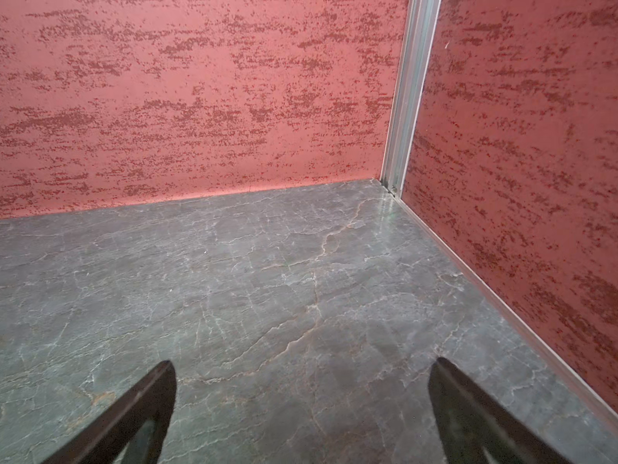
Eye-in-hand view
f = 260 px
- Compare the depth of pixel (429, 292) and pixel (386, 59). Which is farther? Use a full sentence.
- Of pixel (429, 292) and pixel (386, 59), the one sitting further away is pixel (386, 59).
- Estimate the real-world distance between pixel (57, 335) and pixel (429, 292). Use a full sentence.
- Measured point to point, pixel (57, 335) and pixel (429, 292) are 14.3 inches apart.
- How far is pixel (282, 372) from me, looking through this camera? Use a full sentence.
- Pixel (282, 372) sits 8.4 inches from the camera.
